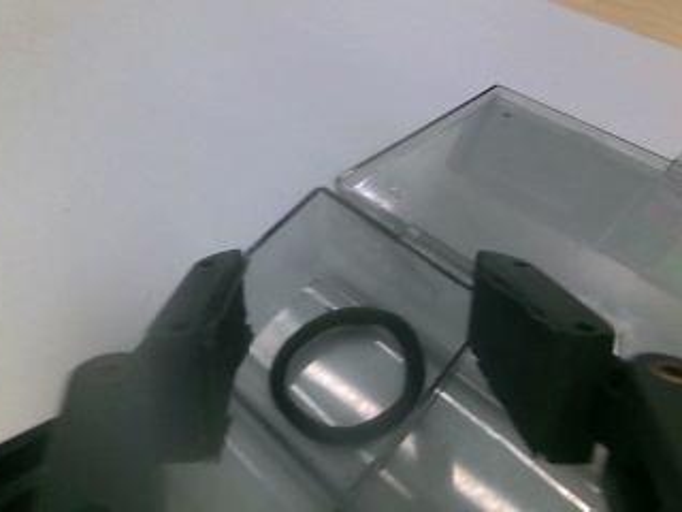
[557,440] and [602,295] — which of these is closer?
[557,440]

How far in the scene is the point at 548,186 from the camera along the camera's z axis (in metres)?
0.191

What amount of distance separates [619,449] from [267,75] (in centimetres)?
22.2

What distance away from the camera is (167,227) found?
190mm

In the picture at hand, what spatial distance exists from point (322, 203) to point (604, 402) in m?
0.092

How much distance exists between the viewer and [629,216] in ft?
0.595

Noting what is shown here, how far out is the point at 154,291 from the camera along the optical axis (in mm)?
174

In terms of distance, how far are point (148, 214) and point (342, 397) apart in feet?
0.374

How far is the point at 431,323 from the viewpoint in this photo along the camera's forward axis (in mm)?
153

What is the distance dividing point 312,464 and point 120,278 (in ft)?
0.338

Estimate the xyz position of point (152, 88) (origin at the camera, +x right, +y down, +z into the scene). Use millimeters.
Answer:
(-99, -88, 238)

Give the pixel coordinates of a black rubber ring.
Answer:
(348, 374)

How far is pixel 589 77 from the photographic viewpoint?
22.4 cm

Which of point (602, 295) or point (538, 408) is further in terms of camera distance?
point (602, 295)

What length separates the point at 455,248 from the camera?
176mm

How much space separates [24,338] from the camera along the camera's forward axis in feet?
0.545

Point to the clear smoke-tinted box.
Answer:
(548,201)

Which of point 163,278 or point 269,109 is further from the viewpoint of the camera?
point 269,109

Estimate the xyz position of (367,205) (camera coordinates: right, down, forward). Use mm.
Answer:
(11, -21, 191)
